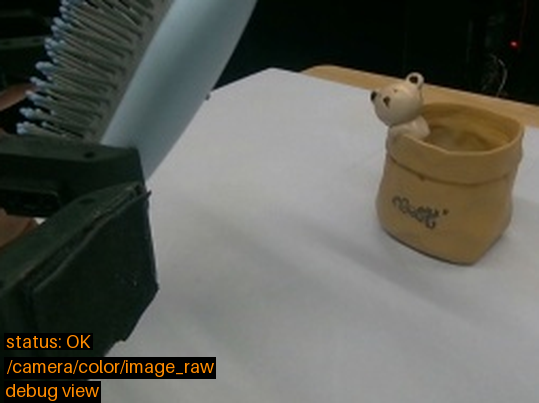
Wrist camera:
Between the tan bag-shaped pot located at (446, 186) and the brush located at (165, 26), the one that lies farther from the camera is the tan bag-shaped pot.
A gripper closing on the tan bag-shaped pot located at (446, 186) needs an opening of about 75 mm.
